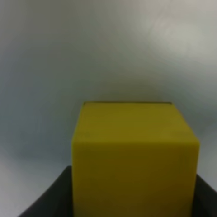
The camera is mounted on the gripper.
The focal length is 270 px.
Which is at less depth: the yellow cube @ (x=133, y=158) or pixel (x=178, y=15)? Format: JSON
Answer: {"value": "yellow cube @ (x=133, y=158)"}
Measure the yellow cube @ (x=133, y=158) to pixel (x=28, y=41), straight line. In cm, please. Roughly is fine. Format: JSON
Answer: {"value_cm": 8}
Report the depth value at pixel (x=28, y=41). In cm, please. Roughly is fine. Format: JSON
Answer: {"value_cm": 13}
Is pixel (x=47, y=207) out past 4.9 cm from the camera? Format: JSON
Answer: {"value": true}
